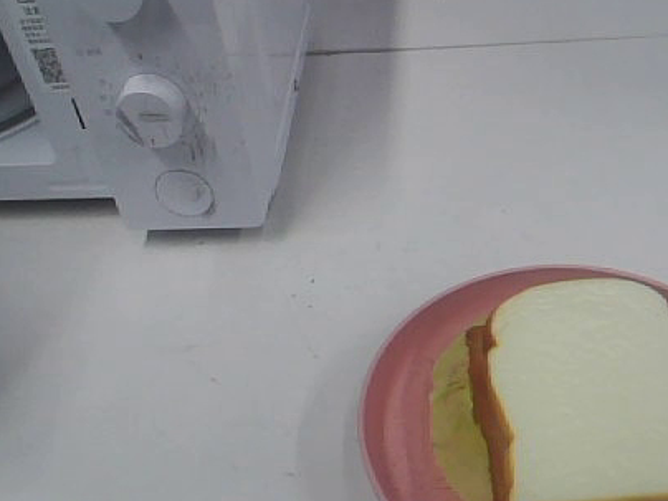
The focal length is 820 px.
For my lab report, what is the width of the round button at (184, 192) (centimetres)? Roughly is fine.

about 3 cm

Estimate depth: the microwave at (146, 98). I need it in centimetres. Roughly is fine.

about 44 cm

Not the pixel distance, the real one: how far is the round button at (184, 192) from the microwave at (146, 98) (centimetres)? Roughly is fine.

about 8 cm

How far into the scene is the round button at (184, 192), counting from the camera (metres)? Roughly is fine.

about 0.51 m

